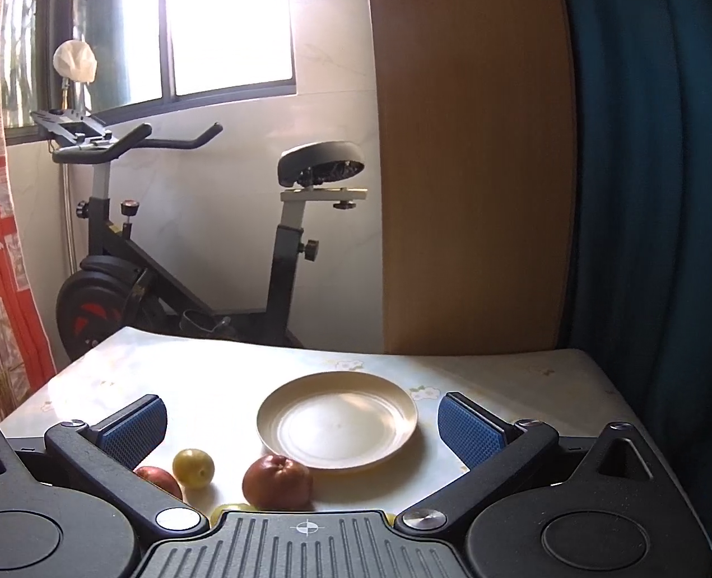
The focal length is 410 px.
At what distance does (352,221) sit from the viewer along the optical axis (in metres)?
1.251

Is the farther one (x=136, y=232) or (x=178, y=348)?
(x=136, y=232)

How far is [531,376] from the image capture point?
58.9cm

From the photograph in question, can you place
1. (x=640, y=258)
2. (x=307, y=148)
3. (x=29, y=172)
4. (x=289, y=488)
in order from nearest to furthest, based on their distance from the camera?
(x=289, y=488)
(x=640, y=258)
(x=307, y=148)
(x=29, y=172)

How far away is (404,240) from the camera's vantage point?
642mm

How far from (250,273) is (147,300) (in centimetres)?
36.4

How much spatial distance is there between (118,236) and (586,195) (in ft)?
3.693

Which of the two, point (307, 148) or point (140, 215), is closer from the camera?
point (307, 148)

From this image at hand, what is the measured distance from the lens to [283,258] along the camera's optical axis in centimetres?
100.7

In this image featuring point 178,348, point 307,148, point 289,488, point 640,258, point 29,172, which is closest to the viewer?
point 289,488

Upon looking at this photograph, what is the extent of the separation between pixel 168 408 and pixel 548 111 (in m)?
0.707

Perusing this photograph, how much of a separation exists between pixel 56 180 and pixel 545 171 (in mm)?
1534

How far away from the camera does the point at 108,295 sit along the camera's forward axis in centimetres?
107.9

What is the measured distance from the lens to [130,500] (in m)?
0.056

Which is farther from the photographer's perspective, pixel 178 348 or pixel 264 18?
pixel 264 18

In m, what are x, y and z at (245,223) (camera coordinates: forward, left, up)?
(1.282, 0.345, 0.209)

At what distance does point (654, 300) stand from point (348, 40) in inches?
40.23

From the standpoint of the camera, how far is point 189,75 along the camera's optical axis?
1278 mm

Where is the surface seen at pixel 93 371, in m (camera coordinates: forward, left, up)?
(0.612, 0.450, -0.142)

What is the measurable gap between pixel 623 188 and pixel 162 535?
0.670m

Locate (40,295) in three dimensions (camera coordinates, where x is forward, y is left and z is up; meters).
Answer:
(1.167, 1.099, -0.017)

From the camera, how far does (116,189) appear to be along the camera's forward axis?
1286 mm

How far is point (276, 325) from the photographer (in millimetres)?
1071
